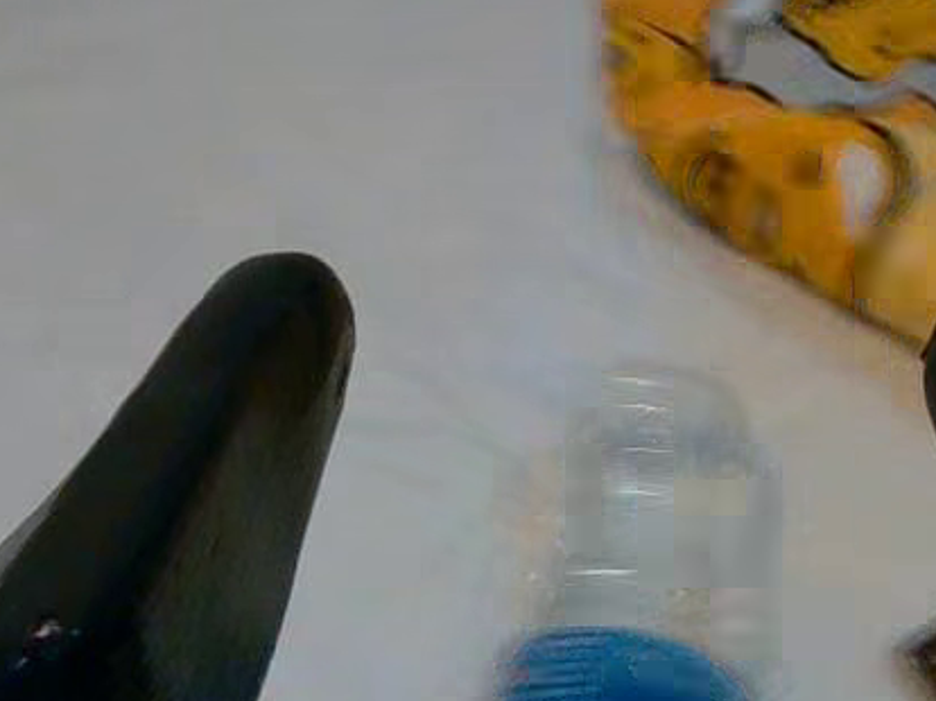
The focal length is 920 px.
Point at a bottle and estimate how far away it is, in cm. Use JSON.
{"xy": [634, 690], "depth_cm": 19.5}
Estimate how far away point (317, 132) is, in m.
0.532
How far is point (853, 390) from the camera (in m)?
0.321
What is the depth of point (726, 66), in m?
0.489
